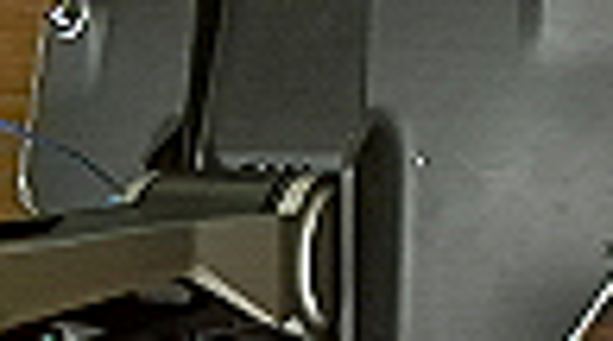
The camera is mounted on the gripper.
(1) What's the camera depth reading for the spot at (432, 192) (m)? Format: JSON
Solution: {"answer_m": 0.439}
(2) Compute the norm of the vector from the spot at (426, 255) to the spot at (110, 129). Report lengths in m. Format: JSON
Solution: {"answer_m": 0.361}
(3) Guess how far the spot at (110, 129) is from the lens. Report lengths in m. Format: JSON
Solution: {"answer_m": 0.609}
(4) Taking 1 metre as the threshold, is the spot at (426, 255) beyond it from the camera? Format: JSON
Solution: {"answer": false}
